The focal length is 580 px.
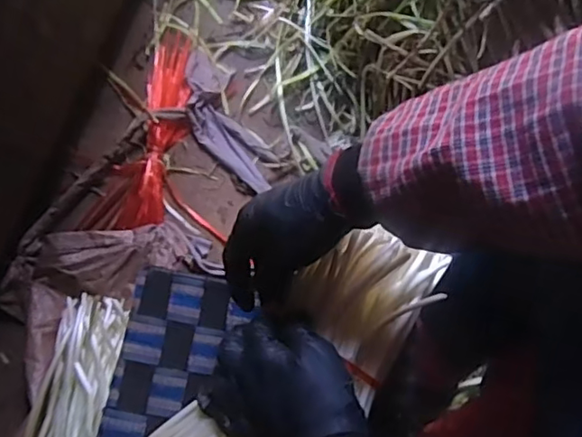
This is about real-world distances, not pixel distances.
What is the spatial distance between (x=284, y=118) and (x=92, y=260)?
29.9 centimetres

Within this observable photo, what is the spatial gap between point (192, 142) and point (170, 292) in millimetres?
325

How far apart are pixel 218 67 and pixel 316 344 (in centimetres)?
51.2

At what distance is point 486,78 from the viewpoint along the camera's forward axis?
300 mm

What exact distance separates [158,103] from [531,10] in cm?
47.4

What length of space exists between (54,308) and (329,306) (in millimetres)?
390

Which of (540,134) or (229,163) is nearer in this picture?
(540,134)

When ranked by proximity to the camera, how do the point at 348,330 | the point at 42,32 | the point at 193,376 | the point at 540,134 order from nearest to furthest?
1. the point at 540,134
2. the point at 348,330
3. the point at 193,376
4. the point at 42,32

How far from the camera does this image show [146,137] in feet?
2.54

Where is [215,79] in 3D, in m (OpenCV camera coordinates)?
(-0.100, -0.187, 0.789)

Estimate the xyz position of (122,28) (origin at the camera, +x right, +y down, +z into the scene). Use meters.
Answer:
(-0.234, -0.265, 0.828)

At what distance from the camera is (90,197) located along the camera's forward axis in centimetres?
76.2

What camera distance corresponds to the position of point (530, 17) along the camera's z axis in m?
0.53

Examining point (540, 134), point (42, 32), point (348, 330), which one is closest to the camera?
point (540, 134)

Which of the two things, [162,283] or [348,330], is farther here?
[162,283]

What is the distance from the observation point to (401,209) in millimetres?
321

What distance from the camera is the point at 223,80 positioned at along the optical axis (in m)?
0.79

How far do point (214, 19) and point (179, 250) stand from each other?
346 mm

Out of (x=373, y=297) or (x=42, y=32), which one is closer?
(x=373, y=297)

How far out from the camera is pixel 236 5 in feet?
2.67

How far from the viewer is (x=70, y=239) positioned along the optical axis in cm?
70.4

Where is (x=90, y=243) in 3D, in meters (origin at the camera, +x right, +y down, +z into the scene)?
(-0.237, 0.029, 0.709)

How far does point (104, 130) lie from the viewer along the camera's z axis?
792 millimetres
